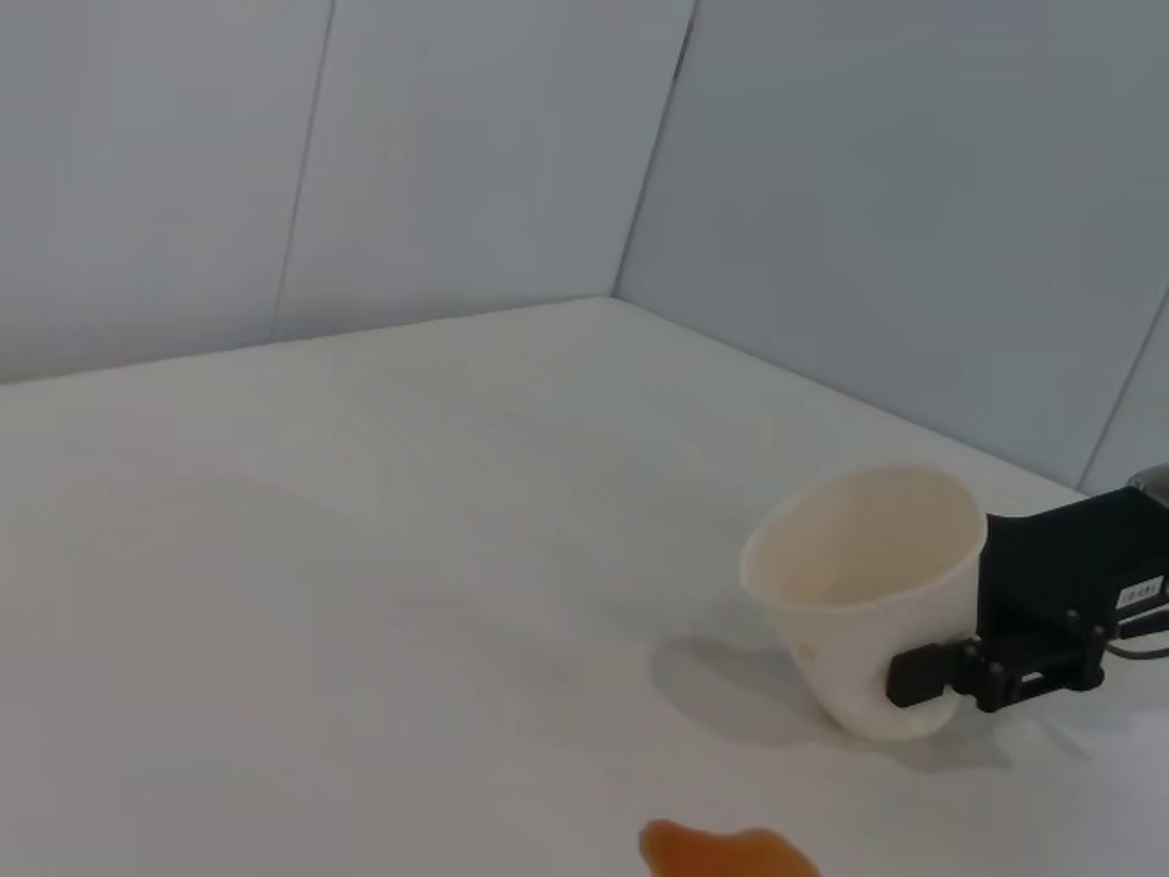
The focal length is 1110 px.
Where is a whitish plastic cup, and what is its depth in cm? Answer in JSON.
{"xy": [863, 567], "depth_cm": 42.1}
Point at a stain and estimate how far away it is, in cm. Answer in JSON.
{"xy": [676, 850], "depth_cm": 32.1}
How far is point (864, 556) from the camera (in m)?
0.421
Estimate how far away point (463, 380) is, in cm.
63.0
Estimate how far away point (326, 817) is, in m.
0.291
